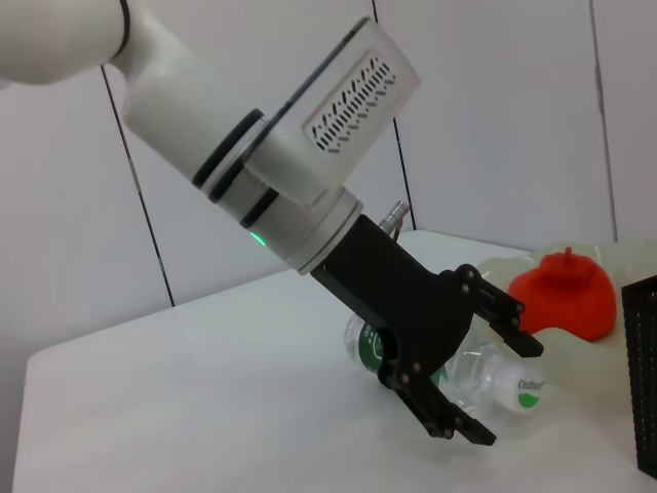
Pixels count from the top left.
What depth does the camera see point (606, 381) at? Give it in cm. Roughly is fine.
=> Approximately 46 cm
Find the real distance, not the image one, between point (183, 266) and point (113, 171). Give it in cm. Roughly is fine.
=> Approximately 16 cm
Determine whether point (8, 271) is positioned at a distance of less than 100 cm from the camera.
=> Yep
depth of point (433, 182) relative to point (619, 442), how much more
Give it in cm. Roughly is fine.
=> Approximately 55 cm
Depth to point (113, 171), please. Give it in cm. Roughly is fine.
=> Approximately 84 cm
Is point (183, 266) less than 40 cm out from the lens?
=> Nope
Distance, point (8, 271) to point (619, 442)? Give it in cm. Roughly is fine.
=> Approximately 74 cm
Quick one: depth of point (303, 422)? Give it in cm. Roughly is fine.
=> Approximately 50 cm
